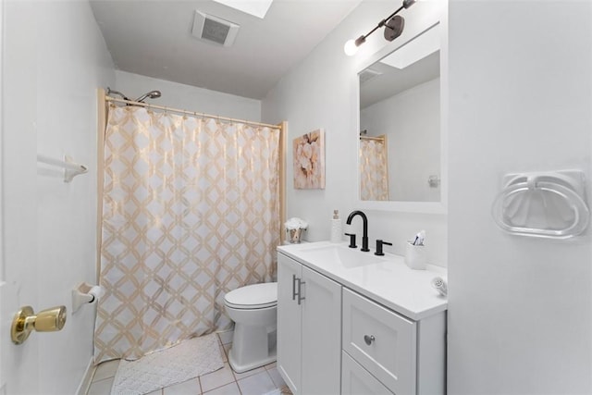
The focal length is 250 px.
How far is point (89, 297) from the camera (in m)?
1.309
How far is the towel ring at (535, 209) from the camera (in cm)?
53.6
